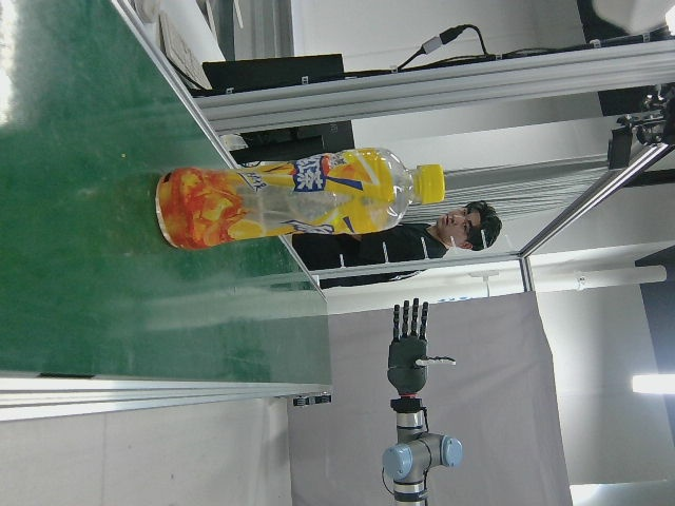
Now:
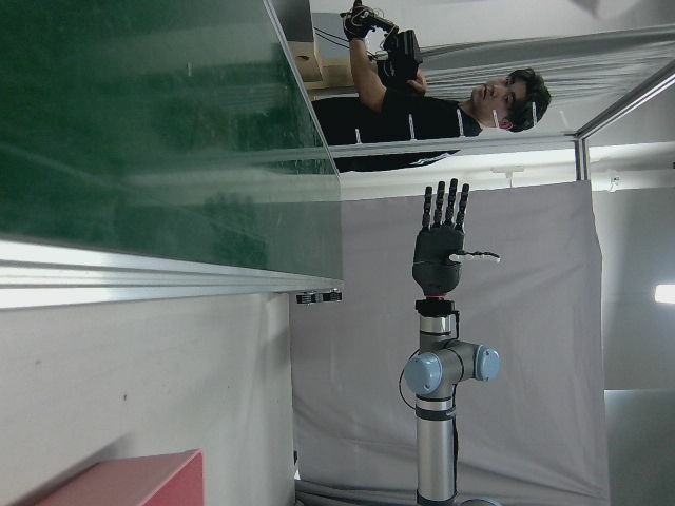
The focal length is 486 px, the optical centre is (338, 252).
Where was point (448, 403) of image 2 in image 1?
[420, 486]
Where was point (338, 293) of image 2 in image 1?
[327, 396]
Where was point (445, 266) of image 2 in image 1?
[413, 369]
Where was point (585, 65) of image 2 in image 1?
[536, 187]
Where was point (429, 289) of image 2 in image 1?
[403, 389]
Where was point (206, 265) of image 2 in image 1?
[244, 383]
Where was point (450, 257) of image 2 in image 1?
[417, 362]
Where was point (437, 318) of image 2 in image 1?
[409, 414]
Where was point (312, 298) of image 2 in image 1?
[306, 401]
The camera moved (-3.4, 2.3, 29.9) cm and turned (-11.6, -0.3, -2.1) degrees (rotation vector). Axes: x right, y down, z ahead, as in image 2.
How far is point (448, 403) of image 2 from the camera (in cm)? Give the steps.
In image 1: (420, 486)
Lens distortion: small
With the camera's turn undone = (420, 486) rotated by (11.6, 0.3, 2.1) degrees = (410, 377)
Parallax in x = 410 − 448 = -38 px
Pixels from centre = 410 − 338 = 72 px
Depth = (focal length × move right − pixels from centre × move ahead) / parallax = (486 × (-3.4) − 72 × 29.9) / (-38) = (-1652.4 − 2152.8) / (-38) = -3805.2 / (-38) = 100.1 cm
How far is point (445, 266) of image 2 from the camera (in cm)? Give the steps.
In image 1: (413, 369)
Lens distortion: small
With the camera's turn undone = (413, 369) rotated by (11.6, 0.3, 2.1) degrees = (411, 271)
Parallax in x = 411 − 445 = -34 px
Pixels from centre = 411 − 338 = 73 px
Depth = (focal length × move right − pixels from centre × move ahead) / parallax = (486 × (-3.4) − 73 × 29.9) / (-34) = (-1652.4 − 2182.7) / (-34) = -3835.1 / (-34) = 112.8 cm
